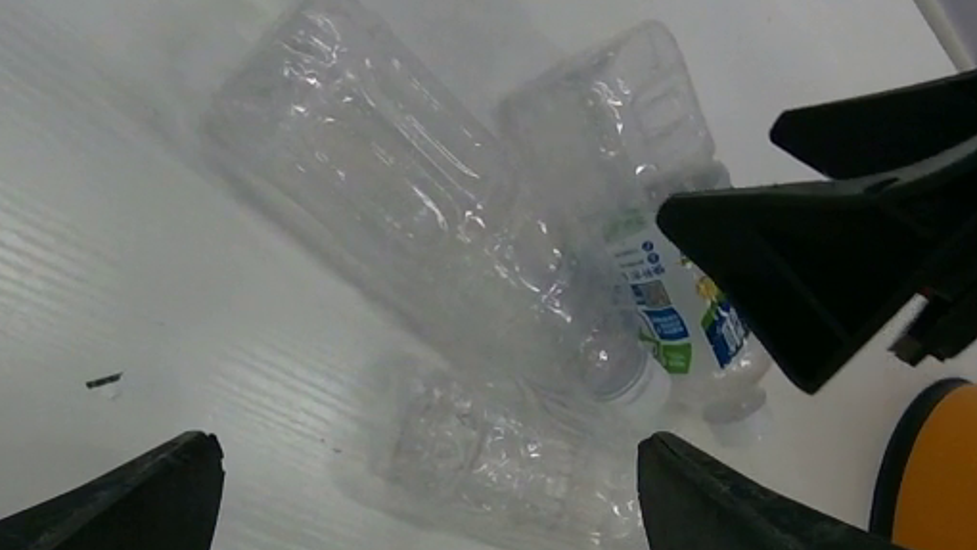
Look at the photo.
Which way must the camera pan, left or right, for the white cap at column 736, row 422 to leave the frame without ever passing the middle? left
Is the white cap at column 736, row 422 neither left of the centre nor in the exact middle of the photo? yes
